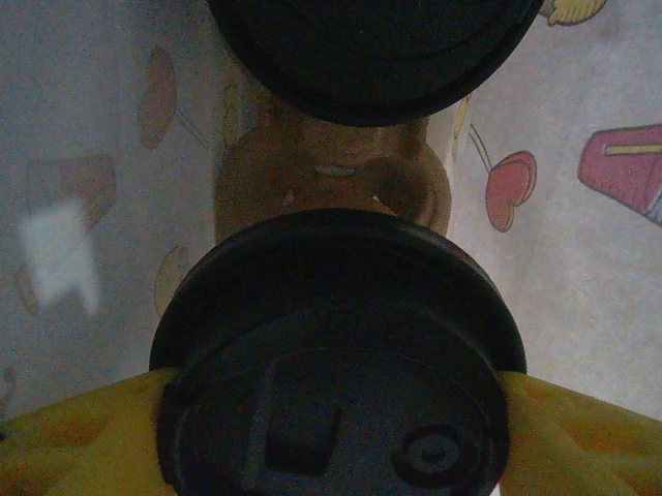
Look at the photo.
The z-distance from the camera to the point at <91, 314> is 12.1 cm.
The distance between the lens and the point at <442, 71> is 10.4 cm.
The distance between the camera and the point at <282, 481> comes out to 7.0 cm.
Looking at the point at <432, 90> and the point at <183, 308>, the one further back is the point at <432, 90>.
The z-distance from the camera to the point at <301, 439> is 6.8 cm.
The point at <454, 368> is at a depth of 6.4 cm.
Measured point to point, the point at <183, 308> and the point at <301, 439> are 3.4 cm apart.
